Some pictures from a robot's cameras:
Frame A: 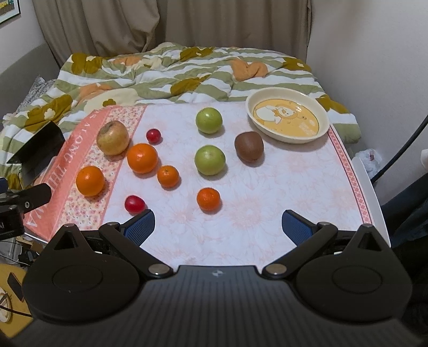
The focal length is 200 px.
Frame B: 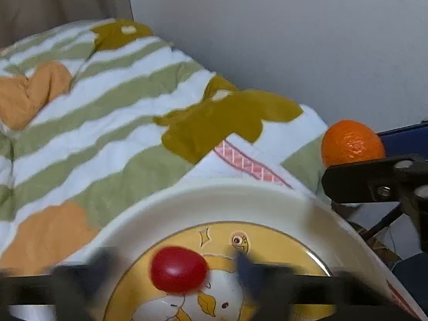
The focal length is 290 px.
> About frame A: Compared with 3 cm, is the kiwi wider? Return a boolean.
True
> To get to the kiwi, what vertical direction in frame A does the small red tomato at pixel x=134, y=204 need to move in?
Up.
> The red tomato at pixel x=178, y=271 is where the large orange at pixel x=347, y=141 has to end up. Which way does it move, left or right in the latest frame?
Left.
